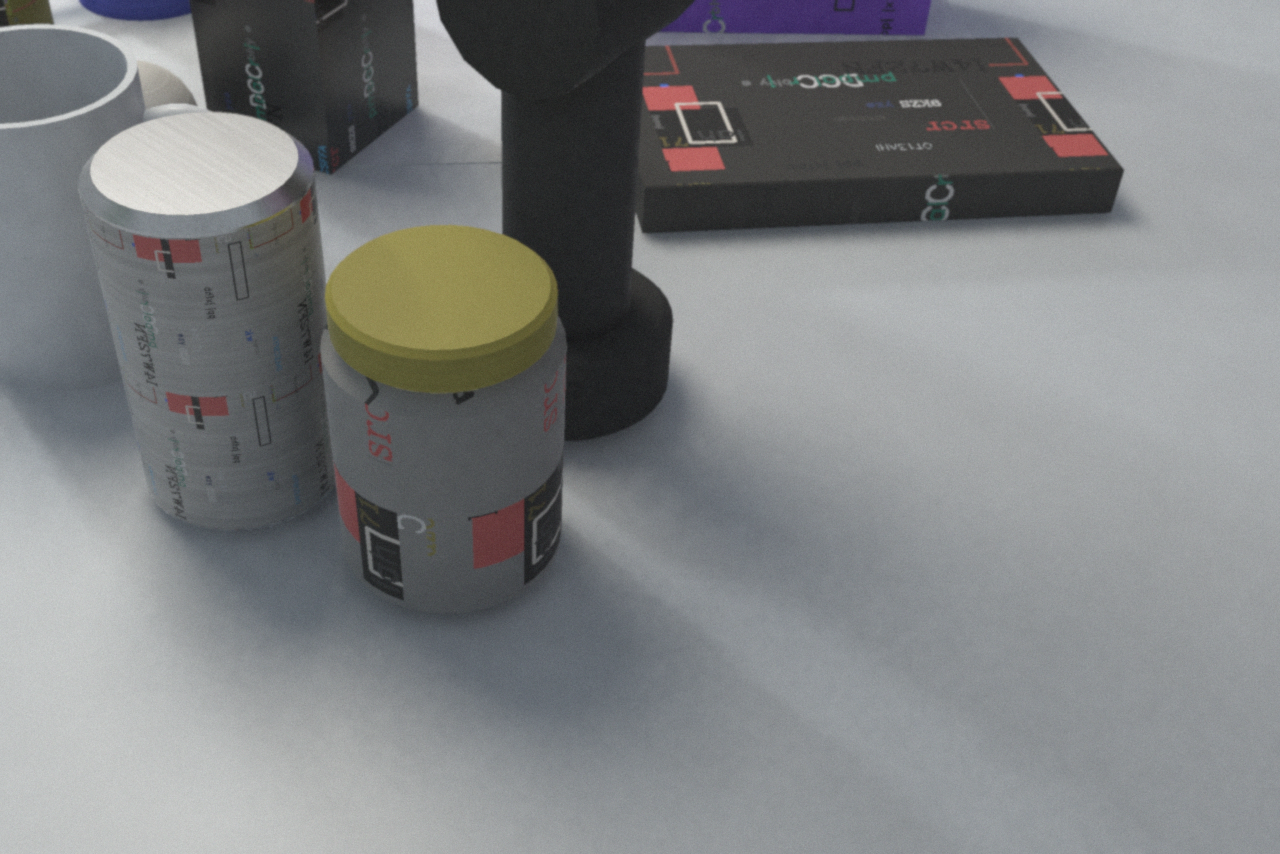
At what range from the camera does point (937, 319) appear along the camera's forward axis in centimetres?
58.2

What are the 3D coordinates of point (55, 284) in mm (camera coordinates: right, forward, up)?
(-201, 489, 49)

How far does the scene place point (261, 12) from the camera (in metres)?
0.601

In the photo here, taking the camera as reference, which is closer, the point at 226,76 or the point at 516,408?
the point at 516,408

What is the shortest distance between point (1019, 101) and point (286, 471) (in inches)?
16.01

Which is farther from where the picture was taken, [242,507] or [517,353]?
[242,507]

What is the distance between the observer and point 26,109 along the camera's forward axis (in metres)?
0.520

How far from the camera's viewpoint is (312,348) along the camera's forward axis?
0.440 meters

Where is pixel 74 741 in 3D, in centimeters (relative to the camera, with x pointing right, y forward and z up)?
(-16.0, 40.3, -8.9)

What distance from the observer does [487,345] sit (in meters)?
0.382

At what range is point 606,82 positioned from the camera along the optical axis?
0.437 metres

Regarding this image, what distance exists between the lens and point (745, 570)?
18.43 inches

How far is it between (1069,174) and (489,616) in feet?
1.140

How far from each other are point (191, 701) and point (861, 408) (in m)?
0.260

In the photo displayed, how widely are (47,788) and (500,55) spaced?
24.5 centimetres

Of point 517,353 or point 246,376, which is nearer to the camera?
point 517,353

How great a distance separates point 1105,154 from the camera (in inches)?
25.37
